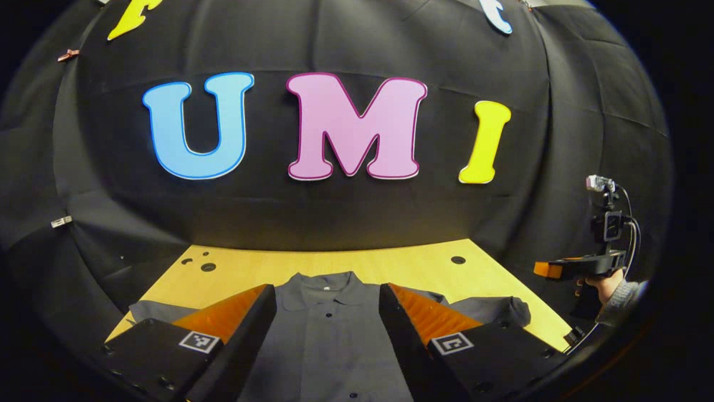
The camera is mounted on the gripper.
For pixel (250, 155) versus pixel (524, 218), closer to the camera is pixel (250, 155).
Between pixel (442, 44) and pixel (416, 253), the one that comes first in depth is pixel (442, 44).
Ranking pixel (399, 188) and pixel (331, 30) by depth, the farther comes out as pixel (399, 188).
